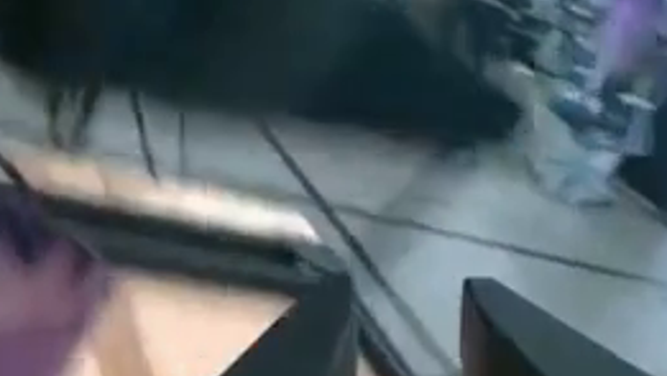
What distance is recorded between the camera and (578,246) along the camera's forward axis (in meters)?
4.440

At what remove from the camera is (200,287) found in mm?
652

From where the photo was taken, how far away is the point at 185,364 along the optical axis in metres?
0.553

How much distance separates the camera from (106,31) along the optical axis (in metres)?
0.134

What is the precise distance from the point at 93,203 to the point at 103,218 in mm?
24

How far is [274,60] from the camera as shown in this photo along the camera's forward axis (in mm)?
142

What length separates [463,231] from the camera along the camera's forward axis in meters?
3.878

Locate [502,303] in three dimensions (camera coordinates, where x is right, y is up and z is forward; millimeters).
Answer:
(19, -13, 96)

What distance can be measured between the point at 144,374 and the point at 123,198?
0.214 meters

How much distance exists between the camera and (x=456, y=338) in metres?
2.823

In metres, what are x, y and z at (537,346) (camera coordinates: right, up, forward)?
(0.020, -0.016, 0.083)

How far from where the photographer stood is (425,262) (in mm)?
3357

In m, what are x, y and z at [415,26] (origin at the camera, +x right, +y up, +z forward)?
(0.014, 0.028, 0.143)

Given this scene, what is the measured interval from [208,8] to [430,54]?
3.9cm

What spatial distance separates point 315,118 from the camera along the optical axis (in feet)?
0.487
